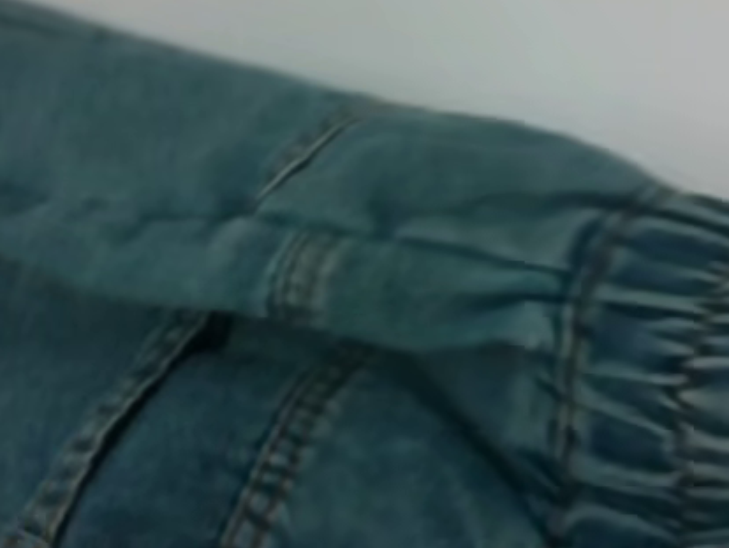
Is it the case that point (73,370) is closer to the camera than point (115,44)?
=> yes
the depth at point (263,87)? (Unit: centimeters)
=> roughly 31.1cm
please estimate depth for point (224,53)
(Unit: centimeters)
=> roughly 32.5cm
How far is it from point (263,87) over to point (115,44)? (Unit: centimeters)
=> roughly 5.4cm
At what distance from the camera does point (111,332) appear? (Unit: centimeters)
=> roughly 28.7cm
